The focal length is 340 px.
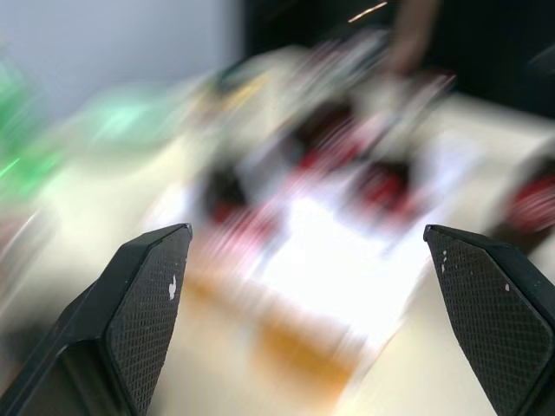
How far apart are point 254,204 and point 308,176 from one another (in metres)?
0.067

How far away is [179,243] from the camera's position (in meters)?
0.093

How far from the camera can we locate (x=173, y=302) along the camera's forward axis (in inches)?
3.32

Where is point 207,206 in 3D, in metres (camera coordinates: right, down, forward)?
(-0.046, -0.002, 0.226)

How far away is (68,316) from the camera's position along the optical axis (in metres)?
0.060

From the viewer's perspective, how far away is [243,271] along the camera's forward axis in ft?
0.724

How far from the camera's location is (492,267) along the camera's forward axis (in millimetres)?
72

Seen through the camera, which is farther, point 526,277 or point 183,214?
point 183,214

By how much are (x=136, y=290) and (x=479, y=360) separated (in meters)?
0.075

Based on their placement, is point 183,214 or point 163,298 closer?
point 163,298

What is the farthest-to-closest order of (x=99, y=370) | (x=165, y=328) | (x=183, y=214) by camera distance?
(x=183, y=214) → (x=165, y=328) → (x=99, y=370)

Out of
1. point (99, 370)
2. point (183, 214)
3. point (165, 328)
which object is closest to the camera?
point (99, 370)

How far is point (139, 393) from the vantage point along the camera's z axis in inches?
2.56

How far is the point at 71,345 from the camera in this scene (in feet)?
0.176

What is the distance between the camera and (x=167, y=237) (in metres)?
0.085

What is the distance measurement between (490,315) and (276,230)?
0.175m

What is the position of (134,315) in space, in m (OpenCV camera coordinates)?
(-0.027, 0.020, 0.065)

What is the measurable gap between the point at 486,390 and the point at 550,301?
25 mm

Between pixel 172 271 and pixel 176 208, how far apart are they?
0.509 feet

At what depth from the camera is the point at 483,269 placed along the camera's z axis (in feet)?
0.246

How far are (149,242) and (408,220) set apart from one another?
0.691 ft

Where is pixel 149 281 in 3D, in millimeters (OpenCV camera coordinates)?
(-27, 15, 72)
